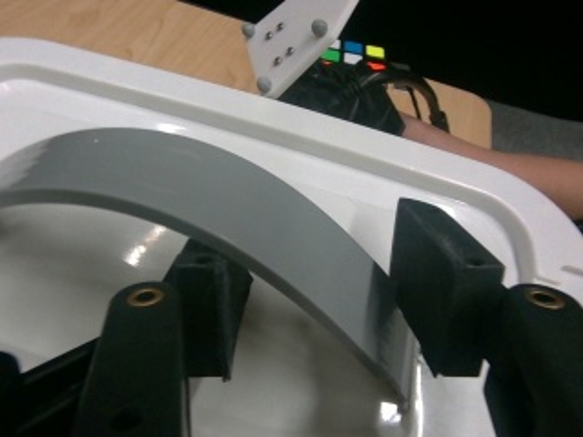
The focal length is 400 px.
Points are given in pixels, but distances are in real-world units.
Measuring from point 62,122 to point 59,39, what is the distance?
0.289 metres

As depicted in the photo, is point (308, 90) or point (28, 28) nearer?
point (308, 90)

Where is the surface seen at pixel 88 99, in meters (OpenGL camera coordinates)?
(-0.081, 0.047, -0.155)

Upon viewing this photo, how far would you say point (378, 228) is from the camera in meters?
0.142

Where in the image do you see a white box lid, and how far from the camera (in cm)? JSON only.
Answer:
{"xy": [81, 82], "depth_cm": 15.4}

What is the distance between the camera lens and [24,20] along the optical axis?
37.6cm

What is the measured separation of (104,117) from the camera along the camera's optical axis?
152mm

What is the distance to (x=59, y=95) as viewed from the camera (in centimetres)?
15.4

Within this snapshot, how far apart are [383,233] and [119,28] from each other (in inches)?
14.86

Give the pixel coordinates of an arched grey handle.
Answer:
(172, 172)

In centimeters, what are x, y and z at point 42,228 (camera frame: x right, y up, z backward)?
(-7.2, -0.3, -11.2)

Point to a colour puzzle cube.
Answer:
(354, 55)

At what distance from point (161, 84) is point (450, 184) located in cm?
12.1

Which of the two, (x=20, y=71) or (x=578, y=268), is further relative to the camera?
(x=20, y=71)

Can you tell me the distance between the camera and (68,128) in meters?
0.146

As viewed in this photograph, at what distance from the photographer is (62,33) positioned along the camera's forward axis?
37.2cm

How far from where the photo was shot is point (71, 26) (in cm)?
38.1

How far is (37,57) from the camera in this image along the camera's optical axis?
0.501ft

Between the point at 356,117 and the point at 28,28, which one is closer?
the point at 356,117

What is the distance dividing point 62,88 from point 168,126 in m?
0.045
